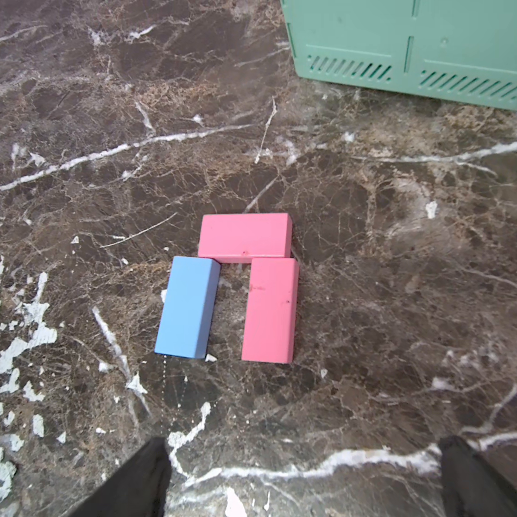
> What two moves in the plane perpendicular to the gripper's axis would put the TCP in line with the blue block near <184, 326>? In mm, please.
77 mm to the left; 27 mm down
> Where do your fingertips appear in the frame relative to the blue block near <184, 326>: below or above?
below
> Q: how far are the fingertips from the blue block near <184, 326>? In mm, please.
130 mm
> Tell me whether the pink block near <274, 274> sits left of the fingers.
yes
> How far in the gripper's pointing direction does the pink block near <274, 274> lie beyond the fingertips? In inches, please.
4.5 in
